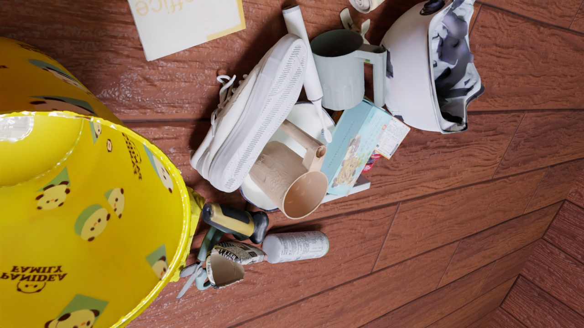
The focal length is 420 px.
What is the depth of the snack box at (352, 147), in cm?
74.4
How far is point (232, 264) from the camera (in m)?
0.669
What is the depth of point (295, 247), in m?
0.840
